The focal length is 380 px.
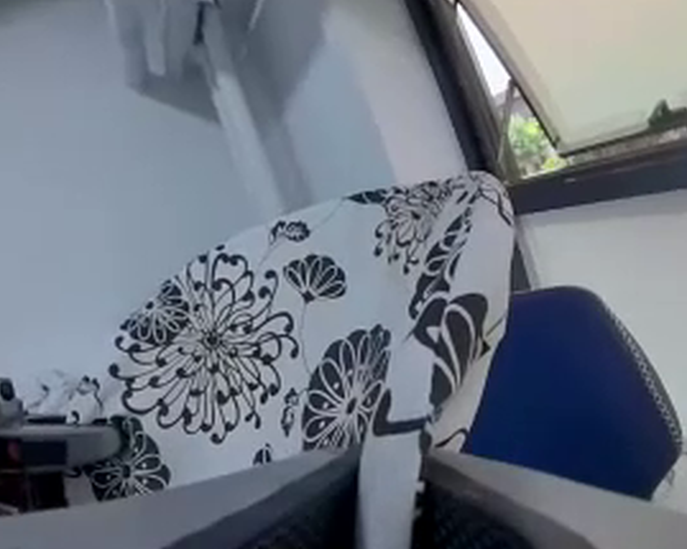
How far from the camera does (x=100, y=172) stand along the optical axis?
155.8cm

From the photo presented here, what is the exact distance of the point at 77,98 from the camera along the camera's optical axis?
4.960 ft

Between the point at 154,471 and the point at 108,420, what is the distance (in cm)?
5.4

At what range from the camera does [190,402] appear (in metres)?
0.27

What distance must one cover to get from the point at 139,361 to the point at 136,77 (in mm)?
1806

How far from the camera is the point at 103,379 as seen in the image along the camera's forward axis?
0.29 metres

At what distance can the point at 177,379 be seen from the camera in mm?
275

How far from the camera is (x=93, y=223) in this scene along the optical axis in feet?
5.10

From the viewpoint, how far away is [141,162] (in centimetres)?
160.6

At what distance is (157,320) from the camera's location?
29.9 centimetres

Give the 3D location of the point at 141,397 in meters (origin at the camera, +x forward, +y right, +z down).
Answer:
(0.277, -0.154, 0.093)

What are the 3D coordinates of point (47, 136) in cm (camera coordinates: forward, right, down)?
(148.1, -134.9, -59.0)

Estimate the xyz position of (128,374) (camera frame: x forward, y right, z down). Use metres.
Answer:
(0.285, -0.168, 0.079)

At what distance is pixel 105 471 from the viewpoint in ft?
0.88
